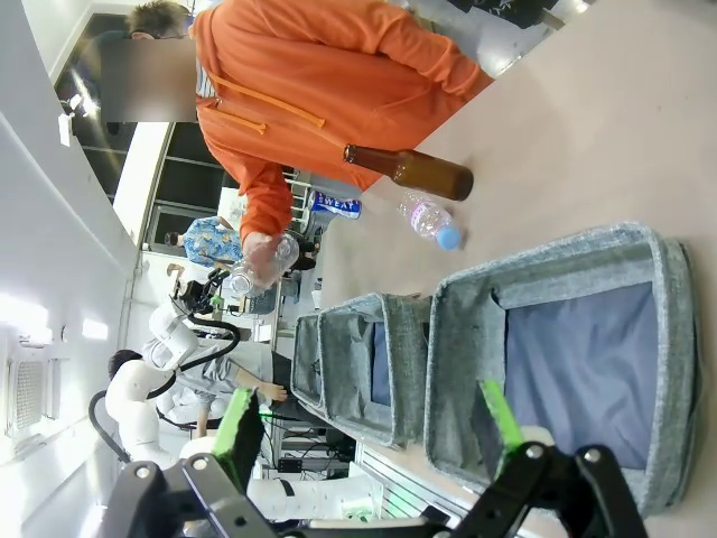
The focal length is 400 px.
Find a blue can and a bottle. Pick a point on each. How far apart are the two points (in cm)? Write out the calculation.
Blue can: at (347, 207), depth ≈ 102.6 cm
Bottle: at (417, 170), depth ≈ 54.1 cm
Offset across the image ≈ 11.4 cm
Depth offset = 102.6 - 54.1 = 48.5 cm
Total distance = √(offset across the image² + depth offset²) = √(11.4² + 48.5²) = 49.8 cm
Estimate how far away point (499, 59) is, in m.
1.73
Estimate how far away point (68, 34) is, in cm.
317.2
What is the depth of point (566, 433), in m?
0.34
